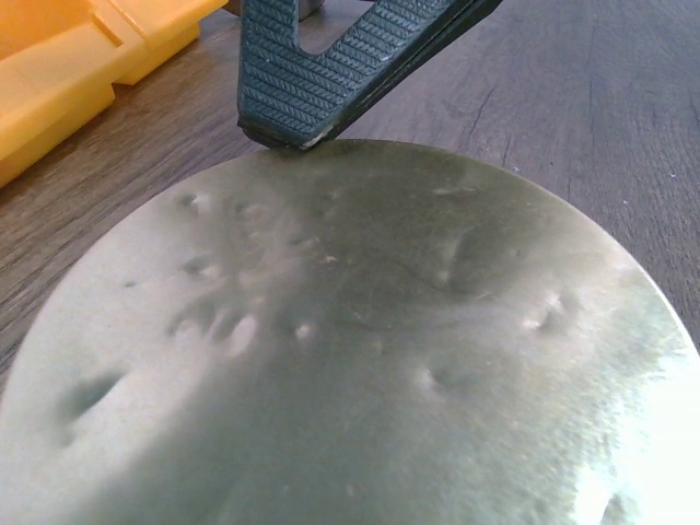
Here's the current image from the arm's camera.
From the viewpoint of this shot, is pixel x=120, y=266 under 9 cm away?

Yes

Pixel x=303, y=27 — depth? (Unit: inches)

Roughly 13.9 in

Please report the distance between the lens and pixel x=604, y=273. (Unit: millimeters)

Roughly 62 mm

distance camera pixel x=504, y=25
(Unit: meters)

Roughly 0.365 m

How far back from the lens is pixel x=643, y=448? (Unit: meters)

Roughly 0.043 m

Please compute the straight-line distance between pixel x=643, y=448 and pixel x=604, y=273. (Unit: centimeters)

Roughly 2.7 cm

